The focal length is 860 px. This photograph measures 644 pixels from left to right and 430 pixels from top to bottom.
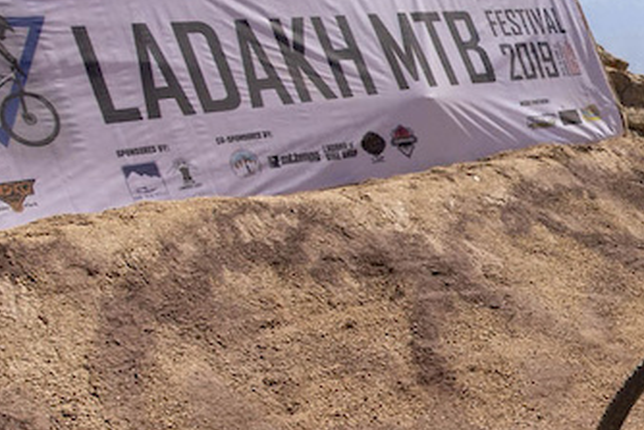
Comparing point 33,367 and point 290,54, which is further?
point 290,54

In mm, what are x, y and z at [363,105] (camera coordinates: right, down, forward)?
(409, -1021, 8144)

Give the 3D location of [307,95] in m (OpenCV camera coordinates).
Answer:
(-0.10, -1.07, 7.95)

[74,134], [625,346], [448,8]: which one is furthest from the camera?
[448,8]

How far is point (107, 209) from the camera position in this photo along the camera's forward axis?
22.4ft

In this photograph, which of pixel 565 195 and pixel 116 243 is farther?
pixel 565 195

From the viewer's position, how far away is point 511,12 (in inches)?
378

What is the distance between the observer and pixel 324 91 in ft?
26.4

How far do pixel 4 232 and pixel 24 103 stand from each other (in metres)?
1.22

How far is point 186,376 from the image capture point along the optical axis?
509cm

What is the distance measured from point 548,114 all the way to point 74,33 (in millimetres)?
4725

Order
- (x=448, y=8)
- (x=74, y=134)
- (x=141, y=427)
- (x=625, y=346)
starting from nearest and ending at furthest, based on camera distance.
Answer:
1. (x=141, y=427)
2. (x=625, y=346)
3. (x=74, y=134)
4. (x=448, y=8)

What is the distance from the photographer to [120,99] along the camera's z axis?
23.8 ft

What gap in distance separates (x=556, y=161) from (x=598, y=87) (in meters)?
2.14

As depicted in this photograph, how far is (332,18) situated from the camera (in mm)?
8377

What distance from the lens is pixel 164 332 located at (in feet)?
17.6

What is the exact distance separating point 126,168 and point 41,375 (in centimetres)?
247

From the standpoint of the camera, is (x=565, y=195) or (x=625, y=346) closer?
(x=625, y=346)

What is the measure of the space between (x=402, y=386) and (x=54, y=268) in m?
2.20

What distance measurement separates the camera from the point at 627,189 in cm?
797

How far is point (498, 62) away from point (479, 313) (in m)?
4.03

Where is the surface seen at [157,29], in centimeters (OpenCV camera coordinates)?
(-131, -153, 760)

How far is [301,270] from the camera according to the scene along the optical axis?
6.04 metres
